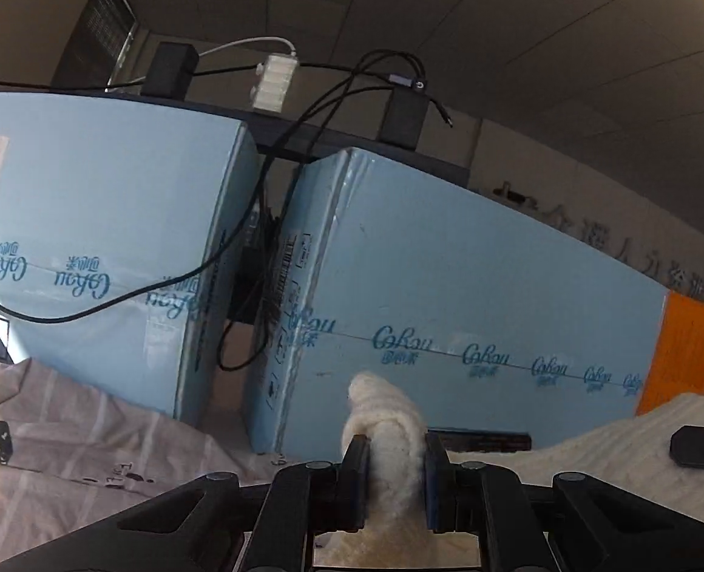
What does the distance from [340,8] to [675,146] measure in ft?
9.333

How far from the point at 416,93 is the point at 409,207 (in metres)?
0.145

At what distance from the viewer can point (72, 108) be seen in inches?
11.64

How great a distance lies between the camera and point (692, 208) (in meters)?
3.988

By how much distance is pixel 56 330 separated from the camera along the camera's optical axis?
307 millimetres

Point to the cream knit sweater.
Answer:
(387,452)

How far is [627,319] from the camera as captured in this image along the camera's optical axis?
46.0cm

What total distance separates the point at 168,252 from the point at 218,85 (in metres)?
3.942

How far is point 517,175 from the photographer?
4150mm

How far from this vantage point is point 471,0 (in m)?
2.277

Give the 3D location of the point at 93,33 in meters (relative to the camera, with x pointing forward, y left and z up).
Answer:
(2.678, 2.024, 1.985)

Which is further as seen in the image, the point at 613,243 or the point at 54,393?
the point at 613,243

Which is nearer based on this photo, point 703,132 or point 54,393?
point 54,393

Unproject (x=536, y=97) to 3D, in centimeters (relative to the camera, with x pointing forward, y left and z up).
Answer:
(326.3, -144.9, 158.1)

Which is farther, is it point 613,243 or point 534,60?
point 613,243

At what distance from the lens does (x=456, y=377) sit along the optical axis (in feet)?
1.242

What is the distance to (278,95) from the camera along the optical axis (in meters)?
0.381

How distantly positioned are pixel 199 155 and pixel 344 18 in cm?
321.6
